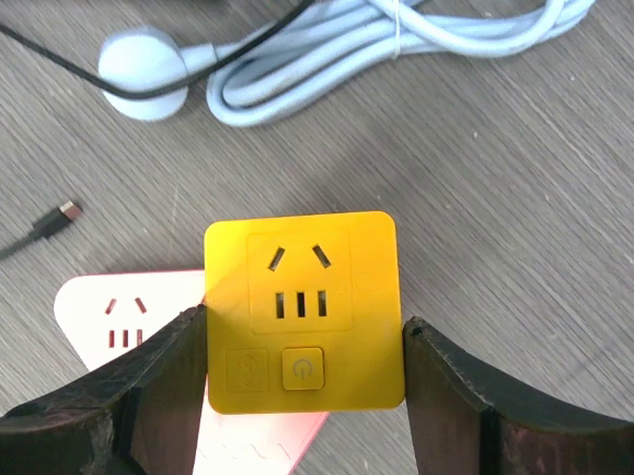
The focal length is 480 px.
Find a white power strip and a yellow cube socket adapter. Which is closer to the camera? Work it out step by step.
White power strip: pixel (115, 306), depth ≈ 20.7 cm
Yellow cube socket adapter: pixel (301, 298), depth ≈ 14.1 cm
Comparison: 14.1 < 20.7
Closer: yellow cube socket adapter
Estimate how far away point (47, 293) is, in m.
0.240
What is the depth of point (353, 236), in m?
0.141
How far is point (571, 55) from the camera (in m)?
0.214
